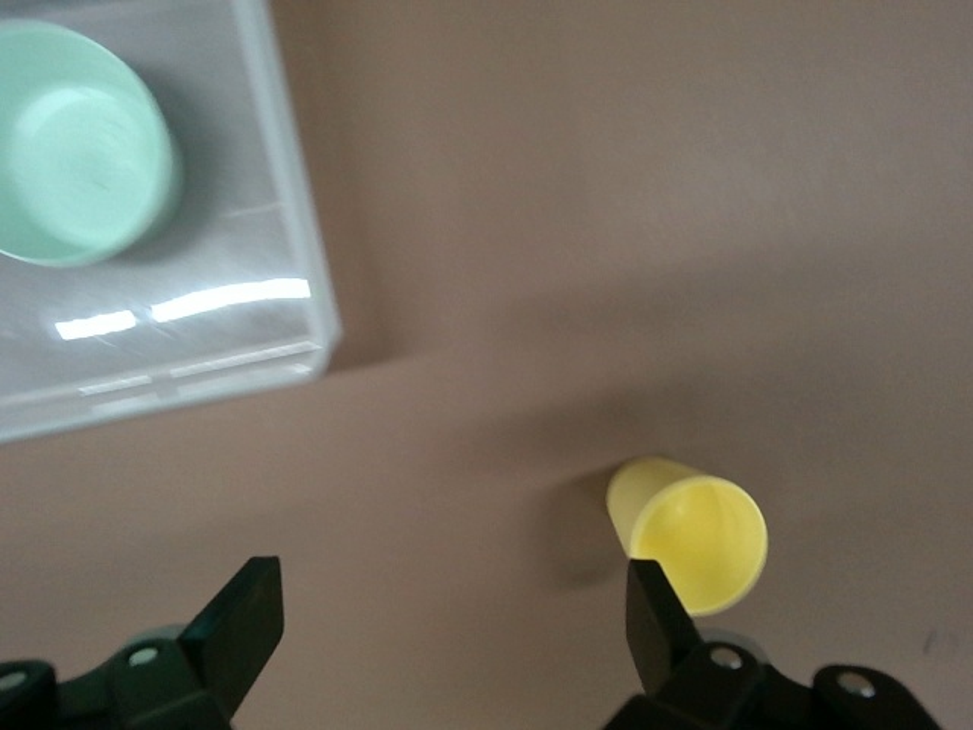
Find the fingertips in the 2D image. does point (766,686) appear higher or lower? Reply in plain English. Point (766,686) is lower in the 2D image.
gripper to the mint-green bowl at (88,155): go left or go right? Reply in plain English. Left for the mint-green bowl at (88,155).
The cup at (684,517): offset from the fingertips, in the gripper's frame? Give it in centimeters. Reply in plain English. Shift 13.7 cm right, 5.3 cm down and 21.9 cm forward.
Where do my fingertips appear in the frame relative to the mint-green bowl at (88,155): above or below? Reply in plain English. In the frame, the fingertips are below the mint-green bowl at (88,155).
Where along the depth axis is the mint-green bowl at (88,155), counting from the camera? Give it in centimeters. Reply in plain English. Looks like 34.3 cm.
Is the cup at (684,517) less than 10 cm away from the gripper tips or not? No
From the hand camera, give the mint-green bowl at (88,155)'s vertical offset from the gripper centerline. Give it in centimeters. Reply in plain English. You need 17.3 cm up.
